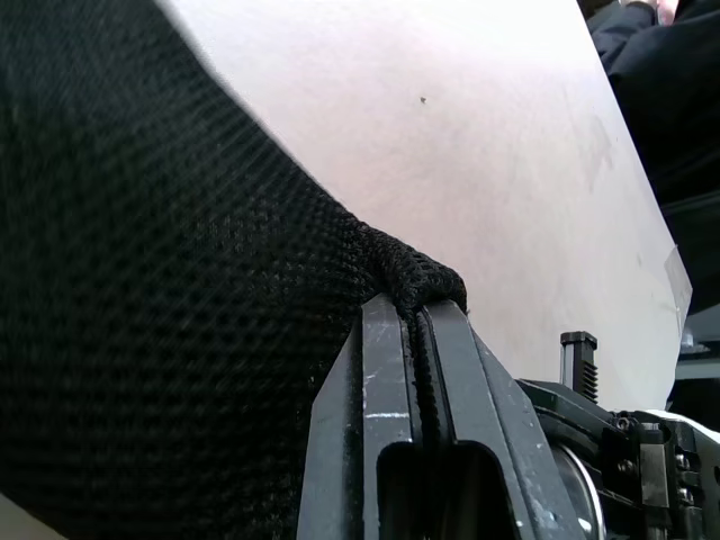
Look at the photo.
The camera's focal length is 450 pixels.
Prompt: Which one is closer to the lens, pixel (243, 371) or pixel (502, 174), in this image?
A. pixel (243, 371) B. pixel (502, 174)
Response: A.

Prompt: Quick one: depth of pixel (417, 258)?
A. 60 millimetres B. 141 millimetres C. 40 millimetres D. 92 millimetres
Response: D.

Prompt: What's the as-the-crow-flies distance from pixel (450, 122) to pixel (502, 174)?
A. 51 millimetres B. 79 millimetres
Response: A.

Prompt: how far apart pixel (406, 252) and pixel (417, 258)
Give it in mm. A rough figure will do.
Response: 3 millimetres

